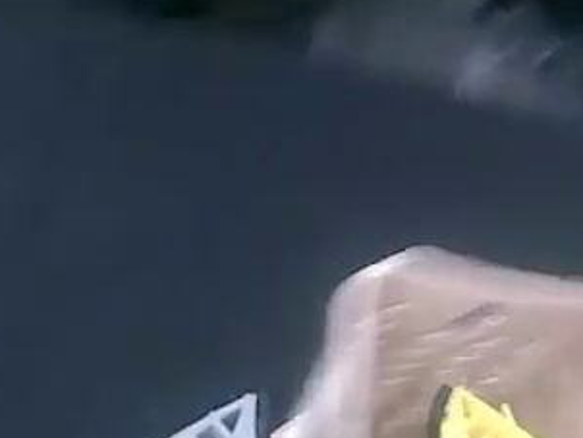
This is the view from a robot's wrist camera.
what is distance of the spot at (145, 222) to the camera
(Unit: mm) Number only.
Answer:
385
what is distance of the spot at (55, 29) to the camera
(Unit: mm) Number only.
Answer:
421
what is distance of the spot at (305, 269) to the camera
(Unit: mm) Number only.
Answer:
387
what is distance of the spot at (533, 278) to the camera
(Unit: mm) Number only.
Answer:
403
what is distance of the spot at (39, 427) to the camera
(Unit: mm) Number only.
Answer:
339
what is distance of the spot at (448, 124) to the camera
(Unit: mm) Number only.
Answer:
433
